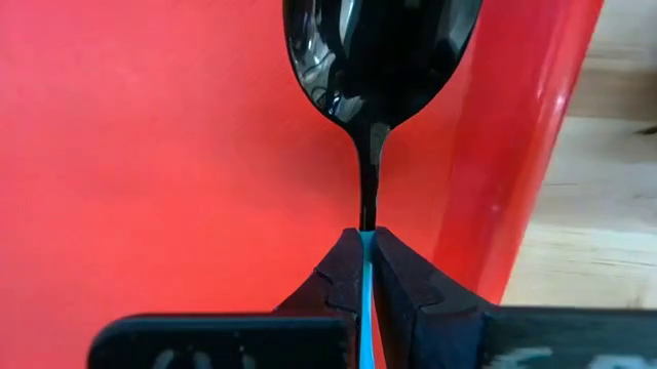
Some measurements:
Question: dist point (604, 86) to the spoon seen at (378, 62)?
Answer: about 0.088 metres

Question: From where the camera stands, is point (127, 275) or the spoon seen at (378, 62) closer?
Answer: the spoon seen at (378, 62)

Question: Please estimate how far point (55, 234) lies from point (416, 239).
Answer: about 0.167 metres

